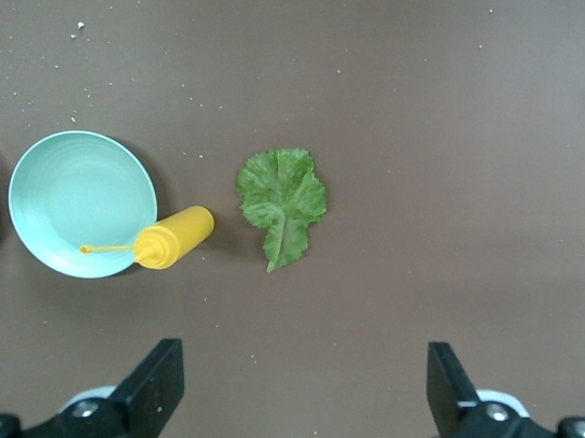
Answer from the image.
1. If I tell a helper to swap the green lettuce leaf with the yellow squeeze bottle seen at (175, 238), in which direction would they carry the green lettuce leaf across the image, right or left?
left
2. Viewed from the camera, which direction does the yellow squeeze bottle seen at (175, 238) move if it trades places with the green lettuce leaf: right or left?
right
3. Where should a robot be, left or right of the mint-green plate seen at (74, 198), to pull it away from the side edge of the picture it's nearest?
right
